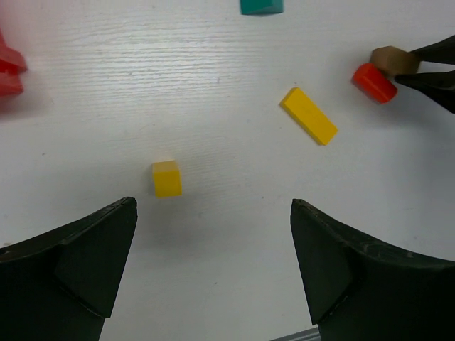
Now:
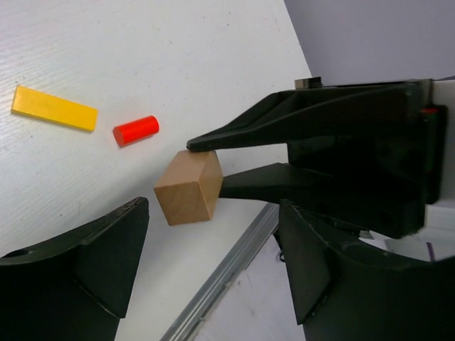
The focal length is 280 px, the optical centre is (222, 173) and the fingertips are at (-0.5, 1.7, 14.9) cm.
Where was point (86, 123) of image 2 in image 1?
[323, 137]
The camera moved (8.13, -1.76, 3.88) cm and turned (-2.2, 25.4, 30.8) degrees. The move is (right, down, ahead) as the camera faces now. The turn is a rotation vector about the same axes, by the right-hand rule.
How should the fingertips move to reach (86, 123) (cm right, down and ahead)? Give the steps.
Match in image 1: (323, 137)
Lens distortion: small
Without the rotation = (323, 137) rotated by (2.2, -25.4, -30.8) degrees = (166, 115)
Disparity in x = 166 − 86 = 80 px
Pixels from centre = 166 − 222 = -56 px
Depth = (focal length × move right − pixels from centre × move ahead) / disparity = (280 × 8.13 − (-56) × 3.88) / 80 = (2276.4 − (-217.28)) / 80 = 2493.68 / 80 = 31.2 cm
Right of the camera ≈ -15.3 cm
Down from the camera ≈ -5.5 cm
From the fingertips = (right, down, depth) − fingertips = (-15.3, -5.5, 31.2) − (-0.5, 1.7, 14.9) = (-14.8, -7.2, 16.3) cm
Between the fingers? no
